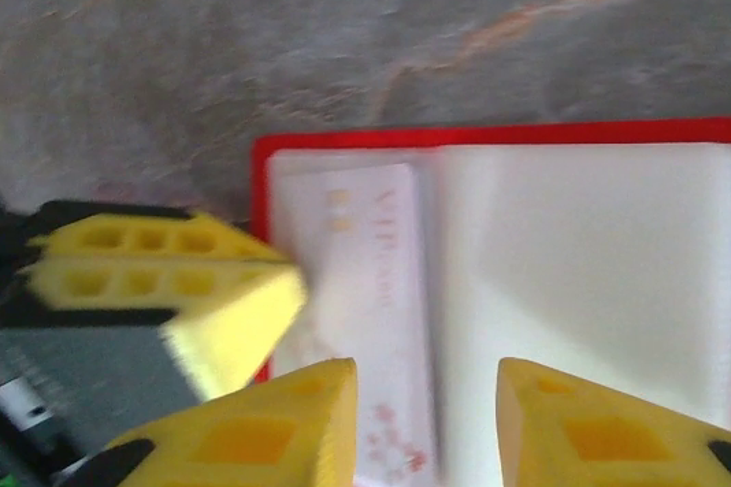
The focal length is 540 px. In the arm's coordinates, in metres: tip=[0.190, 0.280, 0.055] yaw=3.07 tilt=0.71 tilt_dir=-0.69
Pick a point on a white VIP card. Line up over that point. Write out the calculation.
White VIP card: at (353, 238)
Spot straight below the gripper: (516, 329)
Offset right in the image: about -0.049 m
Offset up in the image: about 0.017 m
Image right, in the arm's axes = (cos(yaw), sin(yaw)) = (cos(3.07), sin(3.07)) = (-0.997, 0.072)
Image up, in the arm's axes = (-sin(yaw), cos(yaw)) = (-0.072, -0.997)
Move = offset right * image right + offset up * image up = -0.049 * (-0.997, 0.072) + 0.017 * (-0.072, -0.997) = (0.048, -0.020) m
Target = tip + move = (0.190, 0.280) + (0.048, -0.020) = (0.238, 0.260) m
Length of the move = sqrt(0.048^2 + (-0.020)^2) = 0.052 m
Lined up to begin with (within 0.02 m)? 0.052 >= 0.02, so no
